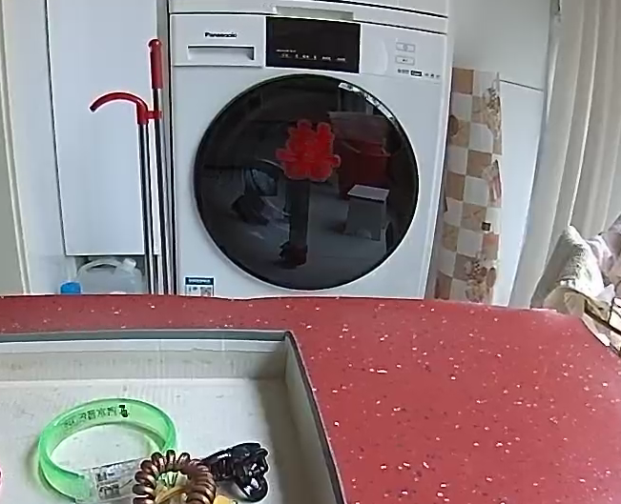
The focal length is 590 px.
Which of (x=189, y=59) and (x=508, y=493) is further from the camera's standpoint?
(x=189, y=59)

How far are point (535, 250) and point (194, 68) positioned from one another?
2.711ft

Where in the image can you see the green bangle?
(100,449)

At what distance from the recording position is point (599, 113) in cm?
108.3

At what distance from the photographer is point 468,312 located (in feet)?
1.739

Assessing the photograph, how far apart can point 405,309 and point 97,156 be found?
0.956 meters

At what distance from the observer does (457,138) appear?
1.372m

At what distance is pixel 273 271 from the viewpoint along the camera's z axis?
1356mm

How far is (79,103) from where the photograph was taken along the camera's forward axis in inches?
47.51

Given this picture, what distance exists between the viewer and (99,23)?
1.155m

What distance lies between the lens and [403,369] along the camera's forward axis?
0.419 m

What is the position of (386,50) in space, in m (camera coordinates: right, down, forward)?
(0.179, -0.446, 1.225)

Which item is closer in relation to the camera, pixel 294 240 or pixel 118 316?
pixel 118 316

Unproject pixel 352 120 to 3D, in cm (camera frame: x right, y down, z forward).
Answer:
(9.8, -29.0, 126.6)

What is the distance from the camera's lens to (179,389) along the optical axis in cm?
35.7

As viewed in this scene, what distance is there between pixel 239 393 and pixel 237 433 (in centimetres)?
4.5

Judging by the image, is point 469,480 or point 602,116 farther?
point 602,116

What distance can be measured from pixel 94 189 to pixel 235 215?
32.4 cm
